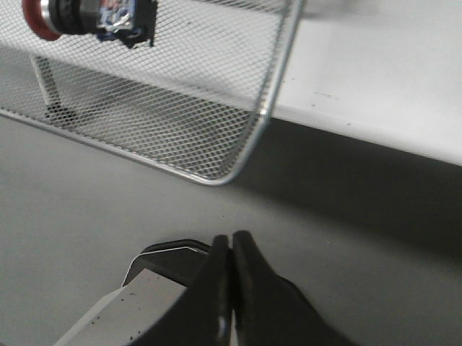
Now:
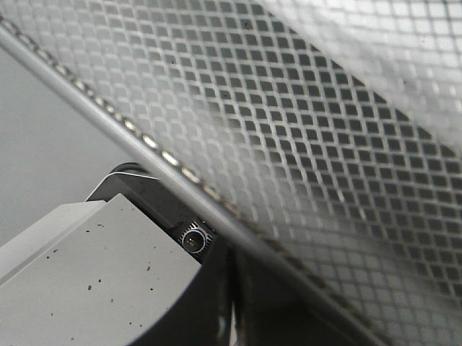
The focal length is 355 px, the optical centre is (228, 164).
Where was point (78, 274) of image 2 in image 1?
[120, 333]
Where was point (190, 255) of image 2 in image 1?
hidden
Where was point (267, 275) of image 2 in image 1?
on the gripper
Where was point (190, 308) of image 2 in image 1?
on the gripper
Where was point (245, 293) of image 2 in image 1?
on the gripper
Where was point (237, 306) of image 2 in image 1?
on the gripper
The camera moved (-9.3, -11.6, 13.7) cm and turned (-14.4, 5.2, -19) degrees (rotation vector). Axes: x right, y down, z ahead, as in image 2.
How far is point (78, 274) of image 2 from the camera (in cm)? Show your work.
Match in image 1: (120, 333)
Lens distortion: small
With the camera's turn undone = (120, 333) rotated by (14.4, -5.2, 19) degrees = (59, 192)
Shift in y = 192 - 274 = -82 px
Pixels from centre = 192 - 164 = 28 px
Depth = (focal length × move down - pixels from centre × move ahead) / shift = (355 × (-11.6) - 28 × 13.7) / (-82) = (-4118 - 383.6) / (-82) = -4501.6 / (-82) = 54.9 cm
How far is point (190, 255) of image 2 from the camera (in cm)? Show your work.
Match in image 1: hidden, so can't triangulate
Estimated depth ≈ 69.6 cm
